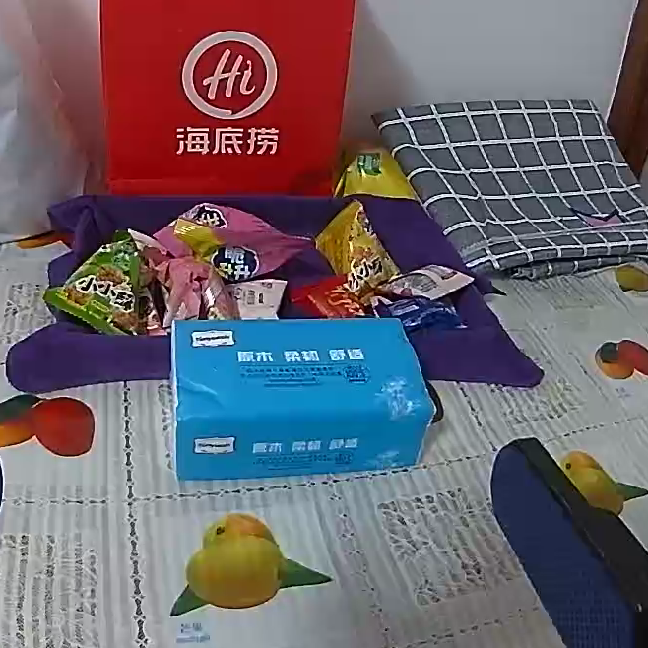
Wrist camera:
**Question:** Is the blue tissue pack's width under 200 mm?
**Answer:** Yes.

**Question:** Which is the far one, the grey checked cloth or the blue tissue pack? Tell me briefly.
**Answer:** The grey checked cloth is the more distant one.

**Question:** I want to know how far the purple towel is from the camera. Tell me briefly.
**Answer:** Around 397 mm.

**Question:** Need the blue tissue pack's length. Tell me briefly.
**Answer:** Around 153 mm long.

